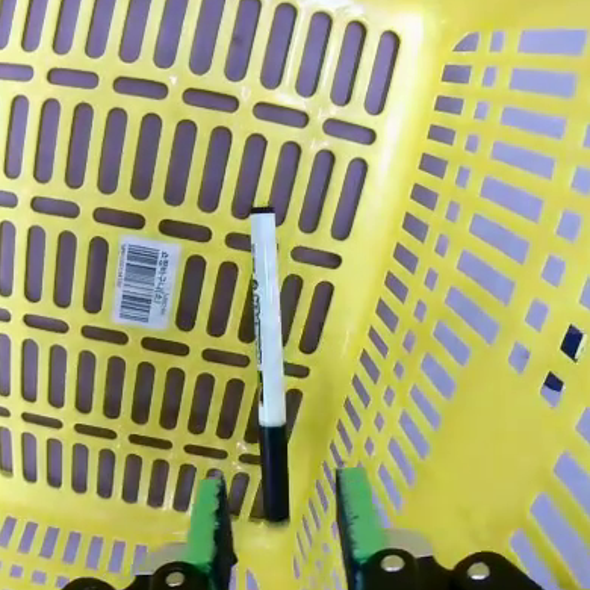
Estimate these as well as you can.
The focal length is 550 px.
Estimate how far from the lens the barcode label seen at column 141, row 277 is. 0.228m
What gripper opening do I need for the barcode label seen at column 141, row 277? 0.024m
